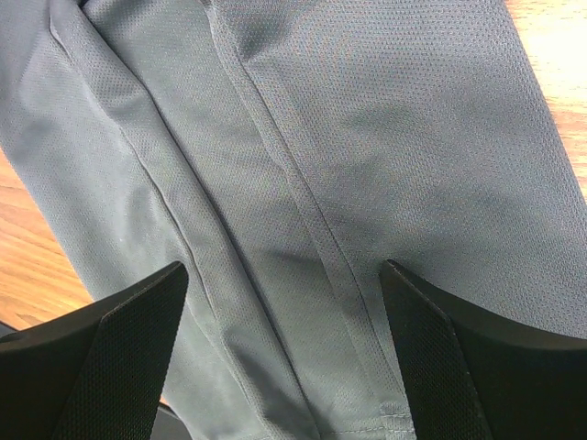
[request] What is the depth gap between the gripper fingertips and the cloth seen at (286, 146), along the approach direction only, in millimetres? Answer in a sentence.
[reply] Ignoring sideways offset, the cloth seen at (286, 146) is ahead of the fingertips along the approach axis by 39 mm.
